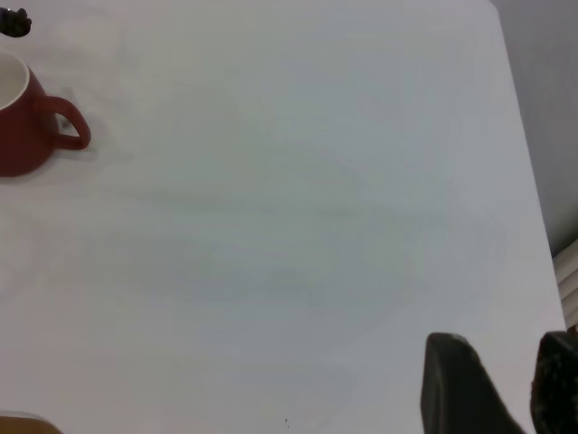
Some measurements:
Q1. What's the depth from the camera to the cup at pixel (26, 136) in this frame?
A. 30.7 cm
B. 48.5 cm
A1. B. 48.5 cm

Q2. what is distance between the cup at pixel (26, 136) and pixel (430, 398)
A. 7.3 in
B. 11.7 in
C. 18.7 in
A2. C. 18.7 in

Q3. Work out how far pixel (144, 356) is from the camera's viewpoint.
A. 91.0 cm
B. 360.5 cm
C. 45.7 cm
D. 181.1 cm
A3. C. 45.7 cm

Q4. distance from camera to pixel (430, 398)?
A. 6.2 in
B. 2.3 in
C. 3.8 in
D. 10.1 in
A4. C. 3.8 in

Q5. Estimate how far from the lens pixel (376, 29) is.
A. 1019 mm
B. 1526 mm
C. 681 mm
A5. C. 681 mm

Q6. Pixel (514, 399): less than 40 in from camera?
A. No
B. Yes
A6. B. Yes

